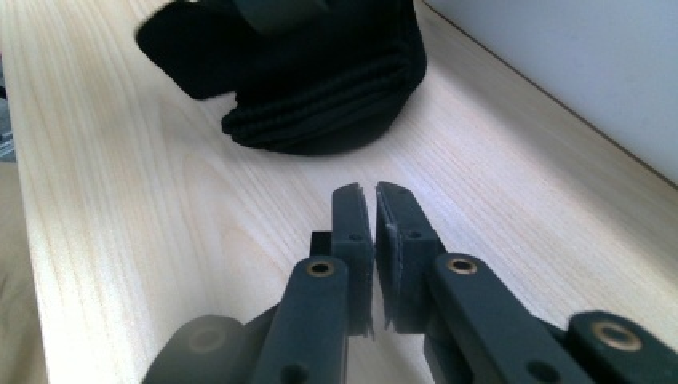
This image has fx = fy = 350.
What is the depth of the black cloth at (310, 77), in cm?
13.5
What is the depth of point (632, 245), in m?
0.115
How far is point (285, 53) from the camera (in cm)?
12.2
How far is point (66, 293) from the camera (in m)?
0.127
